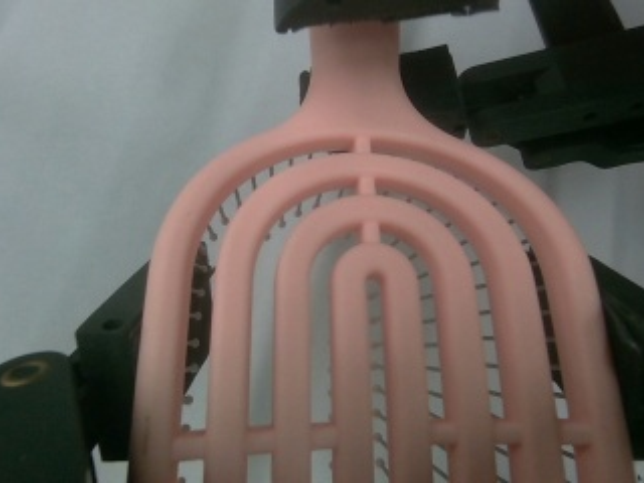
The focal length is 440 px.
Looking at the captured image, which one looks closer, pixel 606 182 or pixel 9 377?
pixel 9 377

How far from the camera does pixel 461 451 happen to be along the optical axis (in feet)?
0.188

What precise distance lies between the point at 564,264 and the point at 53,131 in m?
0.192

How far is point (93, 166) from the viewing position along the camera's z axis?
0.177 m

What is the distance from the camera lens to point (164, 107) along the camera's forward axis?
18.6 cm

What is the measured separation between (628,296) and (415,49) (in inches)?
6.70

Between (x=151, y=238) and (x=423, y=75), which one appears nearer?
(x=423, y=75)

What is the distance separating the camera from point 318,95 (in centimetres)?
8.4

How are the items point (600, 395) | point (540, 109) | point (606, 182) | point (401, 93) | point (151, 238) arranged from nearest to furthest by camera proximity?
point (600, 395) < point (401, 93) < point (540, 109) < point (151, 238) < point (606, 182)

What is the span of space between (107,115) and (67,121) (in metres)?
0.016

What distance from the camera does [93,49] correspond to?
0.627 ft

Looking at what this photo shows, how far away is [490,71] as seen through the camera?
116 mm

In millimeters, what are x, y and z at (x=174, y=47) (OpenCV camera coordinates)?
(-66, -87, 195)

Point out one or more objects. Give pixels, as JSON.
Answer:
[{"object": "hairbrush", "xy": [371, 302]}]

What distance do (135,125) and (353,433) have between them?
168 mm

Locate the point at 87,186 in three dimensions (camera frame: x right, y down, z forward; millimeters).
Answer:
(-94, -22, 174)

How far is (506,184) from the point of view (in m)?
0.074

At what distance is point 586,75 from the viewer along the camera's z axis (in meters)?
0.111
